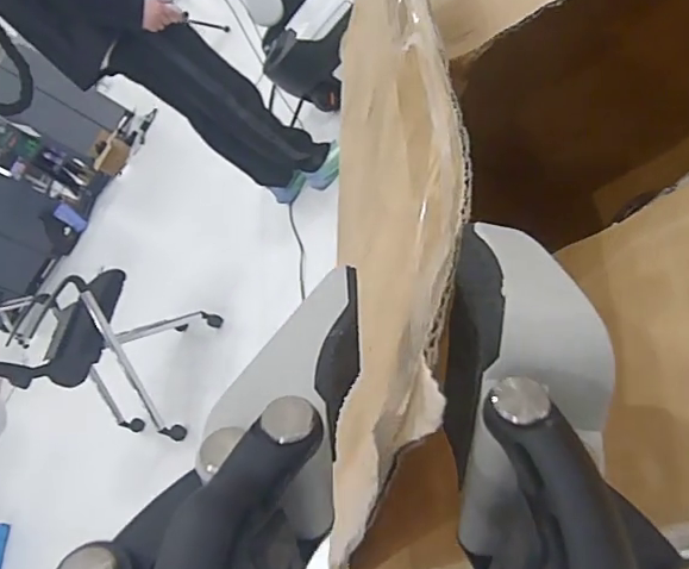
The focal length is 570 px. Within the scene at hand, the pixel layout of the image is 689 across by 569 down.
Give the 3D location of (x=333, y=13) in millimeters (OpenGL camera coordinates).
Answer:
(-55, 981, -2079)

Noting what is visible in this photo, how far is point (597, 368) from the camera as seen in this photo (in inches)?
3.51

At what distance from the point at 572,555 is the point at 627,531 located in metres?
0.014

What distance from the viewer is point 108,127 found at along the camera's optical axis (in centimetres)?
447.4

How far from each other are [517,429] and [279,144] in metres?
2.036

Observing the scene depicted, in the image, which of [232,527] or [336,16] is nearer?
[232,527]

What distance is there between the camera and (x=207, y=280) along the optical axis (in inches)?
102.06

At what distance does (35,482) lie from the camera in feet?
10.053

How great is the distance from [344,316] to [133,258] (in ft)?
12.288

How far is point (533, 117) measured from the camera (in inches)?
11.76

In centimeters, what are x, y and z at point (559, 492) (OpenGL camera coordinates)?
(2.7, -2.7, -7.1)

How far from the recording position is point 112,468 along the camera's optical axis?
7.953 ft

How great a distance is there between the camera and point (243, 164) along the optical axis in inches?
82.49

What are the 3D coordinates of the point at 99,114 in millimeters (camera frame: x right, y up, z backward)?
(-1838, 1252, -4418)

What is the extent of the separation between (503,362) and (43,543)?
3.086 metres

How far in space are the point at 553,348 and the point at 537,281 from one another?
0.56 inches

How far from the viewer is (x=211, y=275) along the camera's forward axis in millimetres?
2596

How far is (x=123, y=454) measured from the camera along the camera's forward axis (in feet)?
7.868
